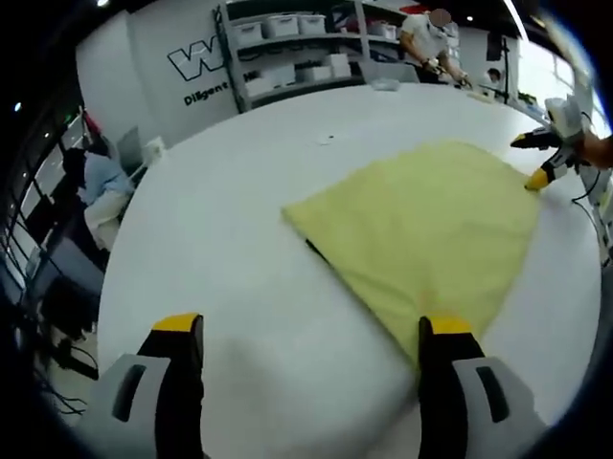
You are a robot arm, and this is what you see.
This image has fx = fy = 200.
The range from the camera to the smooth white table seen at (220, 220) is 23.7cm.
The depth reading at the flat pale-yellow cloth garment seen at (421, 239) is 16.5cm.
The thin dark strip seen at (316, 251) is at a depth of 18.1cm.
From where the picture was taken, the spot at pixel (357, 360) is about 11.2cm away.
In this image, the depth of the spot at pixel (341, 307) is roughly 14.2cm.
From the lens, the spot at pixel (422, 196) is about 20.4cm away.
